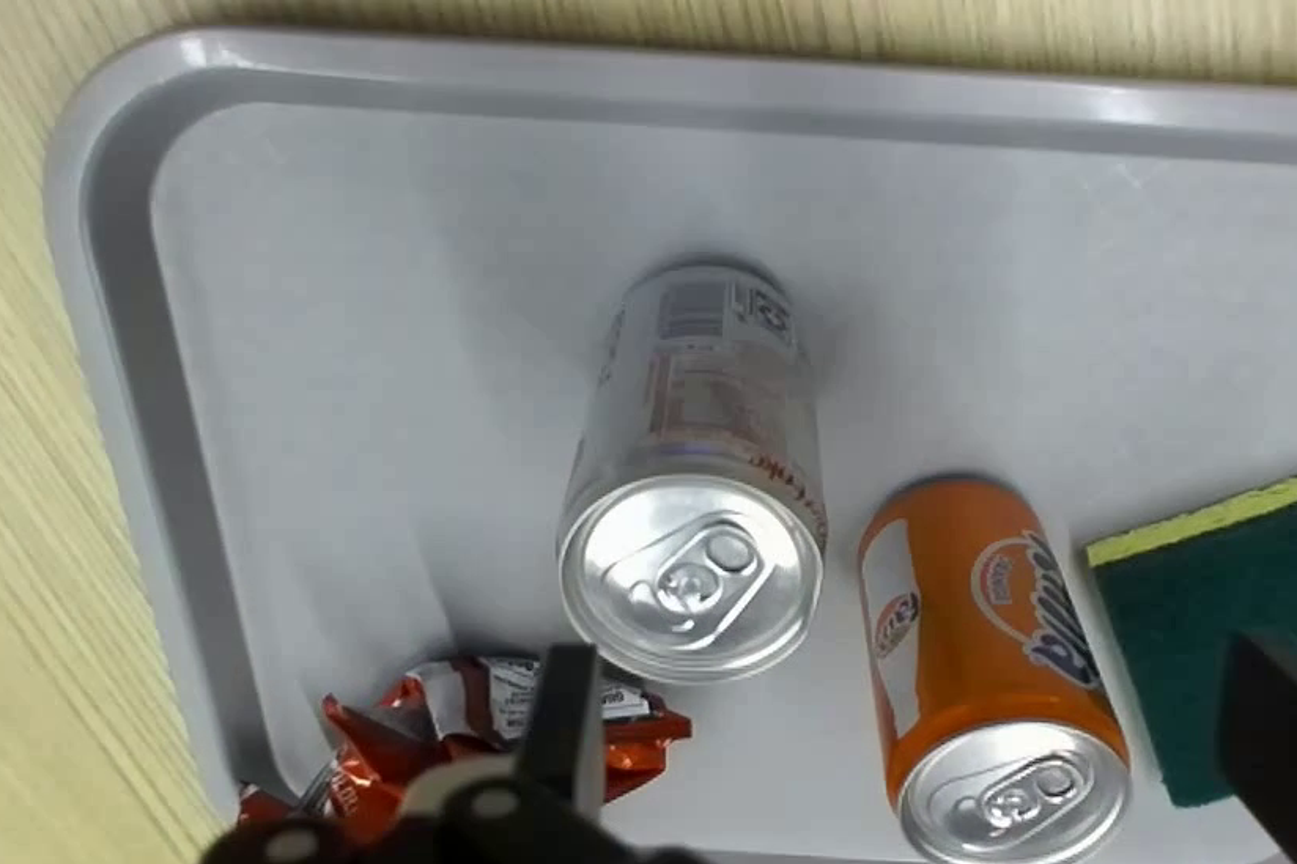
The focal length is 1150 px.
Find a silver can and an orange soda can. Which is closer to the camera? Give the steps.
Silver can: pixel (710, 380), depth ≈ 24.5 cm
Orange soda can: pixel (962, 616), depth ≈ 27.8 cm
Compare the depths: 24.5 < 27.8
Closer to the camera: silver can
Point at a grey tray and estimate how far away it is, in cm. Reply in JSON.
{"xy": [875, 96], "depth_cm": 25.8}
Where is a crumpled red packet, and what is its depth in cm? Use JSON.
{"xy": [372, 773], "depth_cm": 33.1}
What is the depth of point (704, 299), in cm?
27.6
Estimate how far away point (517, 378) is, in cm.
31.5
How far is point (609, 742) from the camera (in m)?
0.337
